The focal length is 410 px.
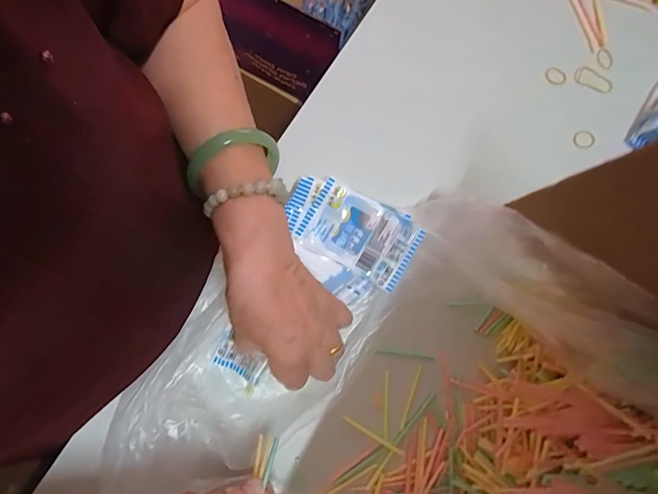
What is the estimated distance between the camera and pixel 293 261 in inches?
12.76

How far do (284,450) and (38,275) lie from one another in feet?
0.84

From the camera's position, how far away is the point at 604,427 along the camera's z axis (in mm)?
335

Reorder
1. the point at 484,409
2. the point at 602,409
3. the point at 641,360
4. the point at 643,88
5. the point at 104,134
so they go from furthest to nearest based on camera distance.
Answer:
1. the point at 643,88
2. the point at 484,409
3. the point at 602,409
4. the point at 641,360
5. the point at 104,134

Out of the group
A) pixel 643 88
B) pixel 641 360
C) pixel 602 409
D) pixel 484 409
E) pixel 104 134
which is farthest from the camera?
pixel 643 88

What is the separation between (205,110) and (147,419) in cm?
26.5

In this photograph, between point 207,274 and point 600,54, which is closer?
point 207,274

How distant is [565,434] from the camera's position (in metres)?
0.35

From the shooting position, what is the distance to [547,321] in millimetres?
321

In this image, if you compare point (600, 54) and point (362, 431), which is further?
point (600, 54)

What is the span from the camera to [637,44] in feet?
1.59

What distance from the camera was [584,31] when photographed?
487 millimetres

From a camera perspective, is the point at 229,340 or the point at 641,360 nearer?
the point at 641,360

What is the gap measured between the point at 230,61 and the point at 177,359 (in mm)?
262

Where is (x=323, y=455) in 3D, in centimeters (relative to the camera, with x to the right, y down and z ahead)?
(-0.6, 19.0, 37.6)

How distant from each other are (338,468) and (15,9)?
1.283 feet

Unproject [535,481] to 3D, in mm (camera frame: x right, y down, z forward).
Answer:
(159, 181, 330)

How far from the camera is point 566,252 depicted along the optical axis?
0.32 metres

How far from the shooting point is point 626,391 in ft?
0.95

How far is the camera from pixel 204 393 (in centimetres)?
37.2

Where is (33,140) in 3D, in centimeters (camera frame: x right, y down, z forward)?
(-13.8, -5.0, 18.5)

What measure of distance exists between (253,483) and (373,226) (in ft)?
0.77

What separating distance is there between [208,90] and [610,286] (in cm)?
33.0
